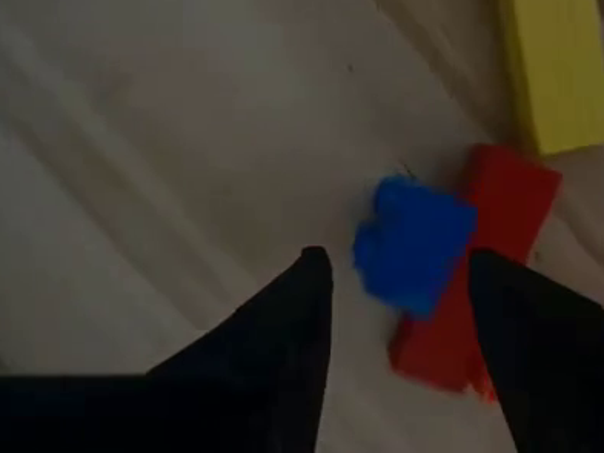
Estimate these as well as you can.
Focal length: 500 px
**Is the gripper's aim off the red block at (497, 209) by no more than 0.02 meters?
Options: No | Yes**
No

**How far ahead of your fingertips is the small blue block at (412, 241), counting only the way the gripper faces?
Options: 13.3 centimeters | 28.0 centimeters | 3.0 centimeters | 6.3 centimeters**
3.0 centimeters

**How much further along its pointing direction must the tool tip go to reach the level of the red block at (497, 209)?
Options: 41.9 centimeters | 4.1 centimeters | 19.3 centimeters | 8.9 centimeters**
4.1 centimeters

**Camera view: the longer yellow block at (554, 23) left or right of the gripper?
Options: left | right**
right

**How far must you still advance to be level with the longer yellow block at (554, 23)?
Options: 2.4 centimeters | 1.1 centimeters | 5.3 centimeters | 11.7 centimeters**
5.3 centimeters

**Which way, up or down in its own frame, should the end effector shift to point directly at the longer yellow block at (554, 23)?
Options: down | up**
up

